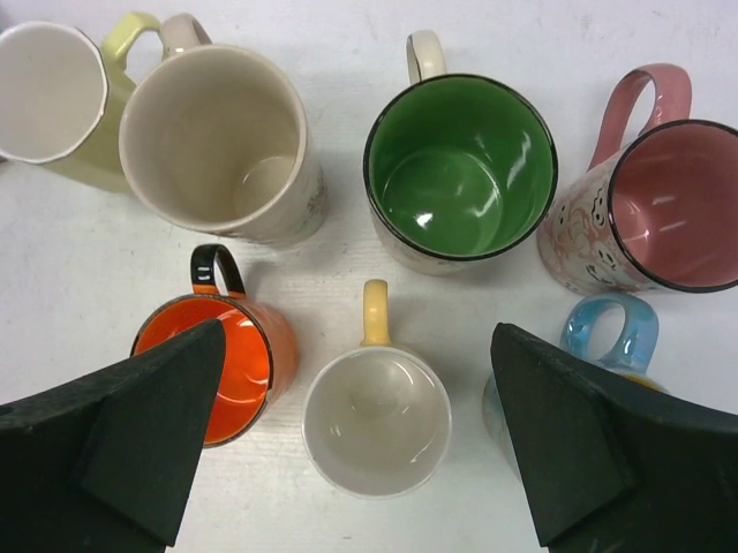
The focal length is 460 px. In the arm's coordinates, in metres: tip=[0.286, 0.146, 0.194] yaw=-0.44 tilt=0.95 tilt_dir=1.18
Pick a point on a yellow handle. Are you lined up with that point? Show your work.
Yellow handle: pixel (375, 288)
Spot straight below the gripper: (373, 323)
Offset right in the picture ≈ 0.000 m
Offset up in the picture ≈ 0.020 m
Picture right, in the arm's axes = (cos(yaw), sin(yaw)) = (cos(-0.44), sin(-0.44)) = (0.905, -0.426)
Picture up, in the arm's axes = (-sin(yaw), cos(yaw)) = (0.426, 0.905)
Move = offset right × picture right + offset up × picture up = 0.000 × (0.905, -0.426) + 0.020 × (0.426, 0.905) = (0.009, 0.018) m
Target = tip + move = (0.286, 0.146) + (0.009, 0.018) = (0.295, 0.164) m
Distance to move = √(0.009² + 0.018²) = 0.02012 m
Lined up (within 0.02 m)? 0.02012 ≥ 0.02, so no
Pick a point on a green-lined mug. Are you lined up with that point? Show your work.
Green-lined mug: pixel (462, 166)
Spot straight below the gripper: (373, 323)
Offset right in the picture ≈ 0.062 m
Offset up in the picture ≈ 0.113 m
Picture right, in the arm's axes = (cos(yaw), sin(yaw)) = (cos(-0.44), sin(-0.44)) = (0.905, -0.426)
Picture up, in the arm's axes = (-sin(yaw), cos(yaw)) = (0.426, 0.905)
Move = offset right × picture right + offset up × picture up = 0.062 × (0.905, -0.426) + 0.113 × (0.426, 0.905) = (0.104, 0.076) m
Target = tip + move = (0.286, 0.146) + (0.104, 0.076) = (0.390, 0.222) m
Distance to move = √(0.104² + 0.076²) = 0.129 m
Lined up (within 0.02 m)? 0.129 ≥ 0.02, so no
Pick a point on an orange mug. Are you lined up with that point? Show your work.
Orange mug: pixel (236, 403)
Spot straight below the gripper: (373, 323)
Offset right in the picture ≈ -0.105 m
Offset up in the picture ≈ -0.061 m
Picture right, in the arm's axes = (cos(yaw), sin(yaw)) = (cos(-0.44), sin(-0.44)) = (0.905, -0.426)
Picture up, in the arm's axes = (-sin(yaw), cos(yaw)) = (0.426, 0.905)
Move = offset right × picture right + offset up × picture up = -0.105 × (0.905, -0.426) + (-0.061) × (0.426, 0.905) = (-0.121, -0.010) m
Target = tip + move = (0.286, 0.146) + (-0.121, -0.010) = (0.165, 0.136) m
Distance to move = √((-0.121)² + (-0.010)²) = 0.121 m
Lined up (within 0.02 m)? 0.121 ≥ 0.02, so no
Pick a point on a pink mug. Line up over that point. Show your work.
Pink mug: pixel (647, 221)
Spot straight below the gripper: (373, 323)
Offset right in the picture ≈ 0.185 m
Offset up in the picture ≈ 0.069 m
Picture right, in the arm's axes = (cos(yaw), sin(yaw)) = (cos(-0.44), sin(-0.44)) = (0.905, -0.426)
Picture up, in the arm's axes = (-sin(yaw), cos(yaw)) = (0.426, 0.905)
Move = offset right × picture right + offset up × picture up = 0.185 × (0.905, -0.426) + 0.069 × (0.426, 0.905) = (0.197, -0.016) m
Target = tip + move = (0.286, 0.146) + (0.197, -0.016) = (0.483, 0.130) m
Distance to move = √(0.197² + (-0.016)²) = 0.198 m
Lined up before moving (within 0.02 m)? 0.198 ≥ 0.02, so no
